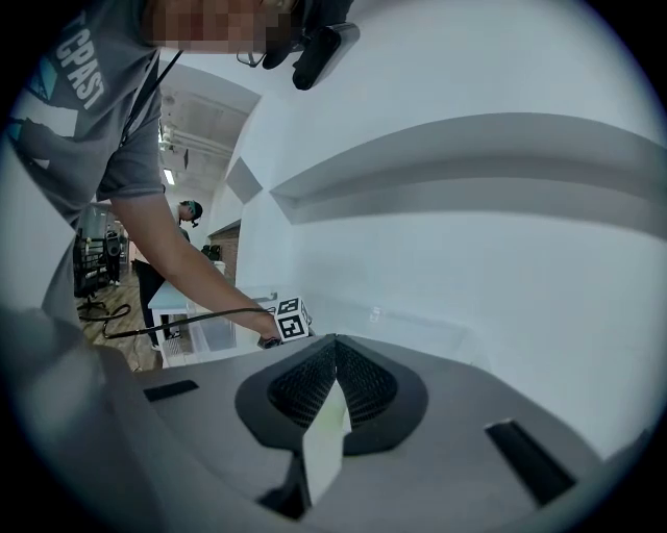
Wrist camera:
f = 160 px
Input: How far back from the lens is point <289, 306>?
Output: roughly 36.1 centimeters
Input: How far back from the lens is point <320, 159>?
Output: roughly 43.2 centimeters
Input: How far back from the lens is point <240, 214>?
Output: roughly 120.3 centimeters
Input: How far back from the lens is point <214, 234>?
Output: roughly 292.2 centimeters
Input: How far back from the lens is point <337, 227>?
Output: roughly 58.6 centimeters
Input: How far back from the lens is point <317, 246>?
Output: roughly 65.8 centimeters
